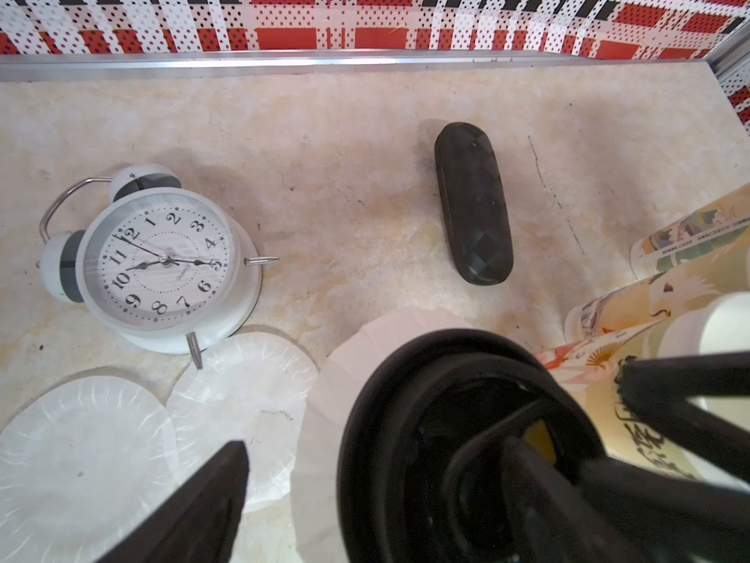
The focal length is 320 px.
In the wrist camera image, does the black oblong case at <473, 205> need to be moved right or left to be at the white alarm clock?
=> left
For the white alarm clock at <160, 263> to reach the location of the leak-proof paper at <371, 351>, what distances along the camera's left/right, up/down and forward/back are needed?
=> right: 15.1 centimetres, down: 3.2 centimetres and back: 12.1 centimetres
How far should the black lid at <385, 399> move left/right, up/down and forward/back, in the camera's frame, to reach where the black oblong case at <473, 205> is?
=> right: 9.0 centimetres, up: 9.9 centimetres and forward: 19.9 centimetres
